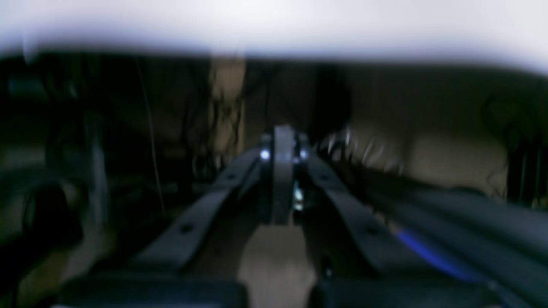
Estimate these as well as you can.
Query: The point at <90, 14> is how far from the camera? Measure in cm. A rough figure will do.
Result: Close to 13 centimeters.
